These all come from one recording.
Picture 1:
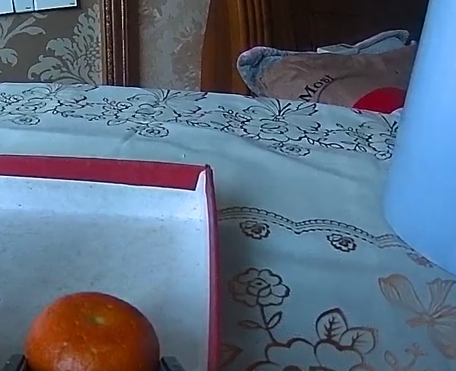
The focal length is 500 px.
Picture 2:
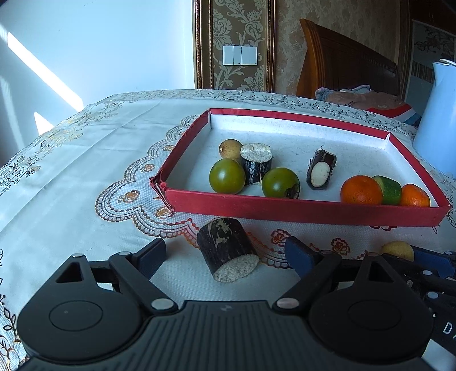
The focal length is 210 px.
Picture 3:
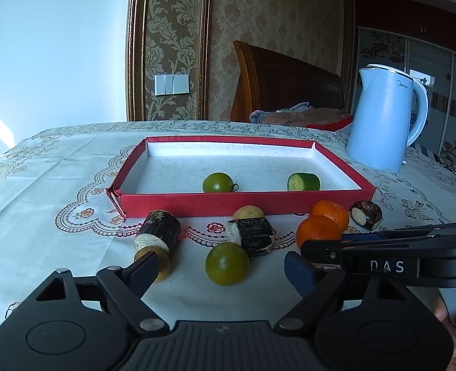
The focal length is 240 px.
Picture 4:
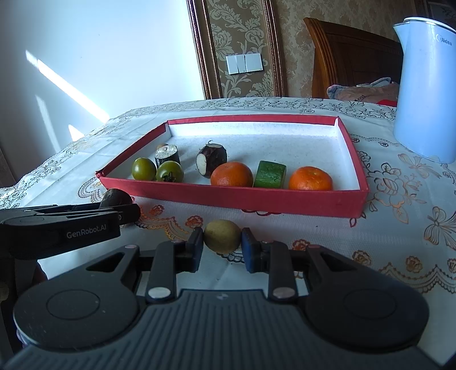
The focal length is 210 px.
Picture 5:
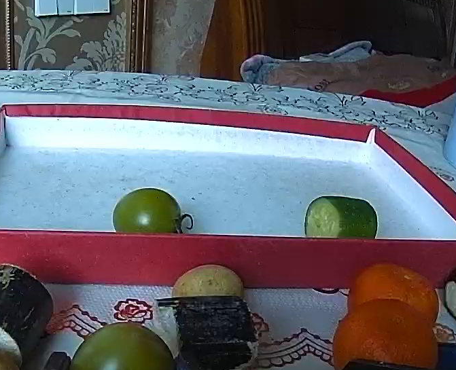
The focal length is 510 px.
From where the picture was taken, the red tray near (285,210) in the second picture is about 16.5 cm away.
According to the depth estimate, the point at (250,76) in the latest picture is 124.8 cm from the camera.
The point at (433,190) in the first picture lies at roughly 29.6 cm from the camera.
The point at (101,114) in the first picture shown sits 47.6 cm from the camera.
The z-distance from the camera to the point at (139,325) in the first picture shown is 13.7 cm.
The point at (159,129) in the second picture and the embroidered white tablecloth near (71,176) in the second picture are 16.8 cm apart.
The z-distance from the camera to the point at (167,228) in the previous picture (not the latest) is 20.6 cm.
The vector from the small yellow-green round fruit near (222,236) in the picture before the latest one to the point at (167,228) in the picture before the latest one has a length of 9.1 cm.
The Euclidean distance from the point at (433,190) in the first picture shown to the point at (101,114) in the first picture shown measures 31.4 cm.
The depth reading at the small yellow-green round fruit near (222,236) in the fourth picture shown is 13.4 cm.
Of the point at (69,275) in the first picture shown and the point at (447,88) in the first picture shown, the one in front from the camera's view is the point at (69,275) in the first picture shown.
